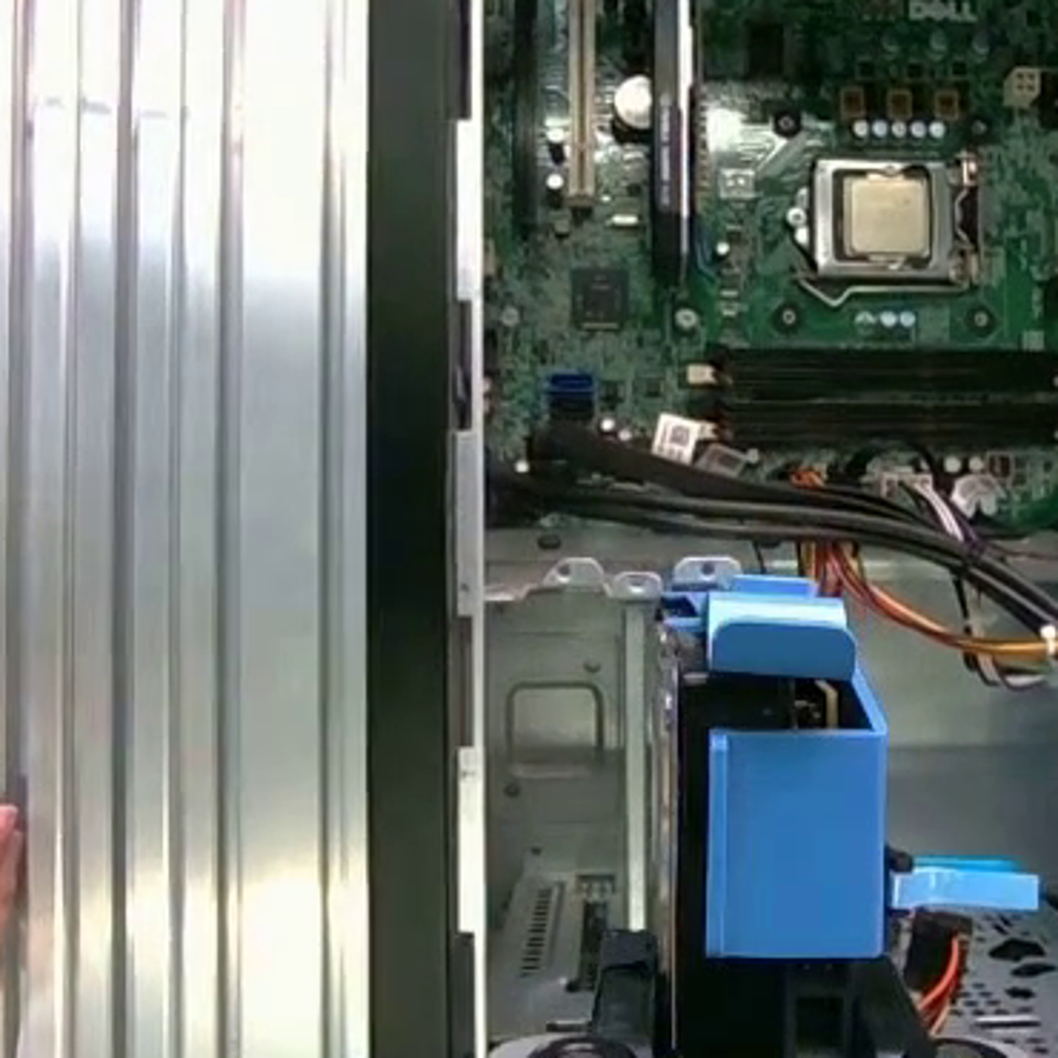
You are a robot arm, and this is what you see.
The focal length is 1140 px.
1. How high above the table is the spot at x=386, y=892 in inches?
6.8 inches
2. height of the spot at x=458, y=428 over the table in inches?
6.5 inches
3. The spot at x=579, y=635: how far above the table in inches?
0.0 inches
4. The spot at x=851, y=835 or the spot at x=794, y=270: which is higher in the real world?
the spot at x=851, y=835
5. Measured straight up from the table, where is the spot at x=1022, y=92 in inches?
0.9 inches
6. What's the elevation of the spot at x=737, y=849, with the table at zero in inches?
12.6 inches
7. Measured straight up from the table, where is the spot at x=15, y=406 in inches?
0.0 inches
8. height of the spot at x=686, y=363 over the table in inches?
0.6 inches
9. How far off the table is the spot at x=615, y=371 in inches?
0.6 inches
